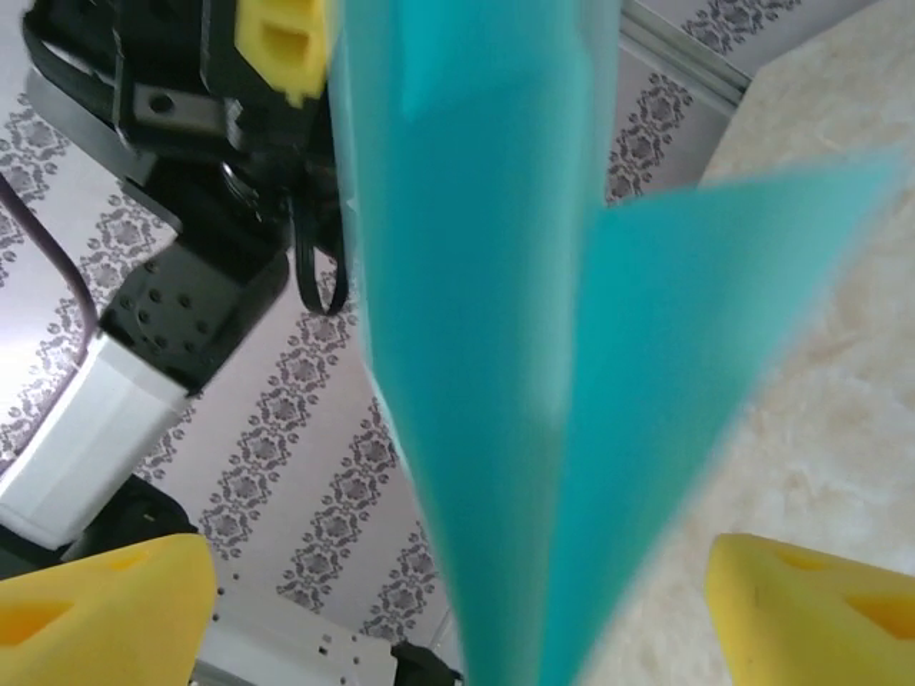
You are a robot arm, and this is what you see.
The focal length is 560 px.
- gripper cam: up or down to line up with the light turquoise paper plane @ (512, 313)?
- up
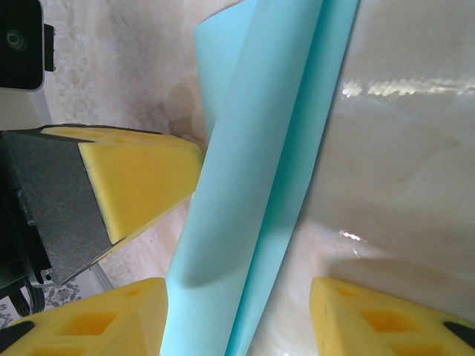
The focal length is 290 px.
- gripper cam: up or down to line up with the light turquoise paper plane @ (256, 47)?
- up
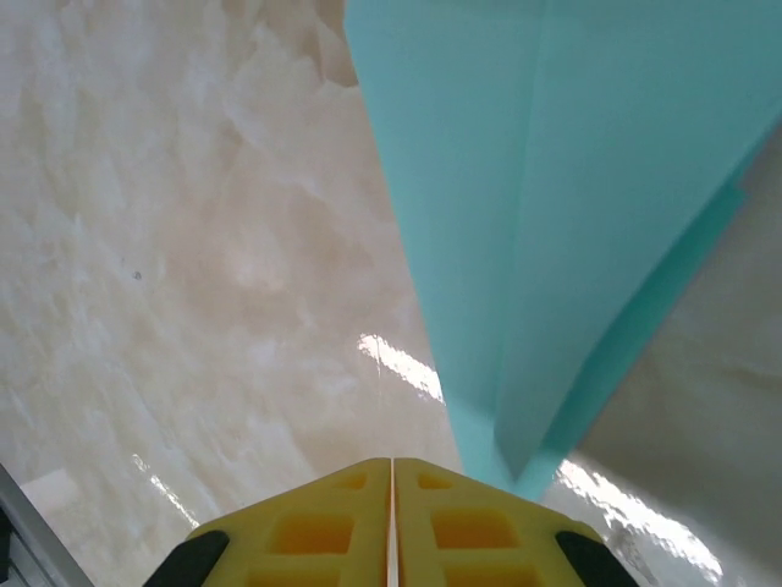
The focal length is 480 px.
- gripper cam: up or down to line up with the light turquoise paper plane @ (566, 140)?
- up
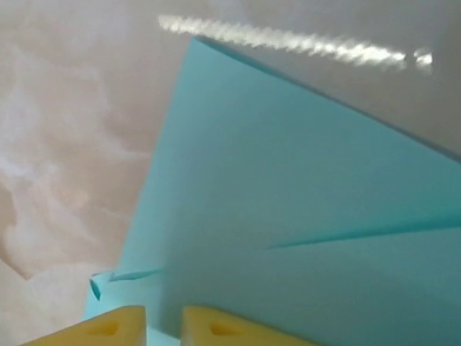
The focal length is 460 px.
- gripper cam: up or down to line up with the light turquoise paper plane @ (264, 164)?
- up
